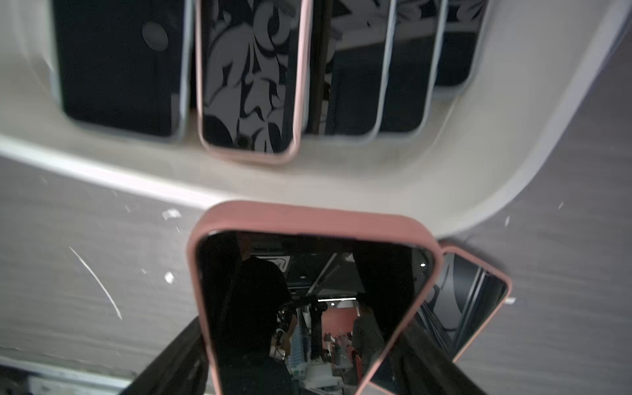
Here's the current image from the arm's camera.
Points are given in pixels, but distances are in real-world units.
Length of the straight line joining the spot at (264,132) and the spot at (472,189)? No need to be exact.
0.12 metres
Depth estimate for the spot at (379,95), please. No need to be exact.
0.14 metres
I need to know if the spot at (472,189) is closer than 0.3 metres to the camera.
yes
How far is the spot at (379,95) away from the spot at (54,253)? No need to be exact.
0.32 metres
